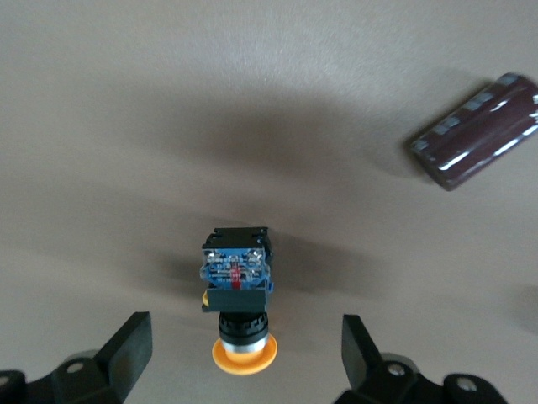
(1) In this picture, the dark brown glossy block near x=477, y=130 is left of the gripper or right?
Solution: Right.
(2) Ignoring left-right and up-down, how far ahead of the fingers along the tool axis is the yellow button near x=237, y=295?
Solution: 1.3 cm.
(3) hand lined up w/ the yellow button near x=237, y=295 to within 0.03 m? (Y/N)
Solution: Y.
